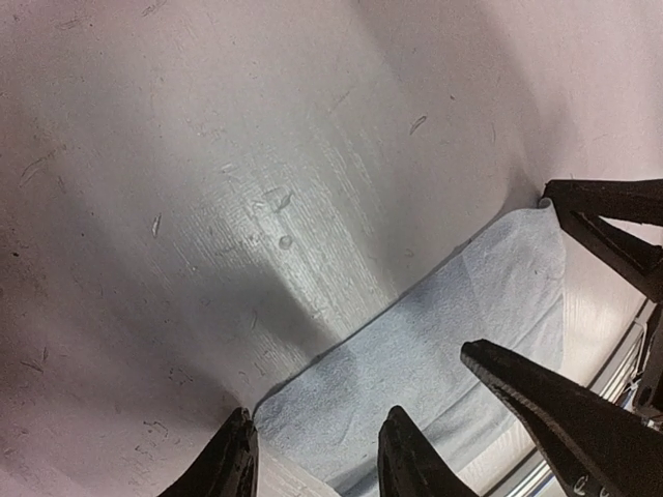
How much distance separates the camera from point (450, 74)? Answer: 9.1 cm
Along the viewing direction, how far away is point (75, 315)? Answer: 6.9 cm
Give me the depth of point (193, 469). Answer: 6.1 cm
